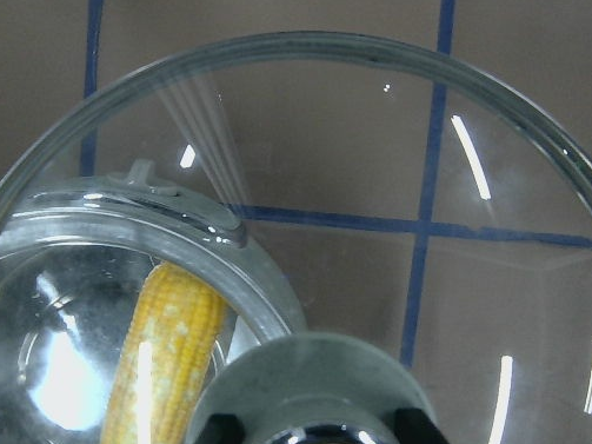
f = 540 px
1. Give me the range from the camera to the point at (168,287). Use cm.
28.4 centimetres
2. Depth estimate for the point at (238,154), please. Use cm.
38.3 centimetres
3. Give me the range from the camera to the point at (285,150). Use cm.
38.6 centimetres
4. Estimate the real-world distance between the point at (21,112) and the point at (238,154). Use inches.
6.0 inches
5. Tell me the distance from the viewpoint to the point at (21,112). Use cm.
37.1 centimetres
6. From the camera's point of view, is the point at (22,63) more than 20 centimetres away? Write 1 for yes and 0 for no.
1
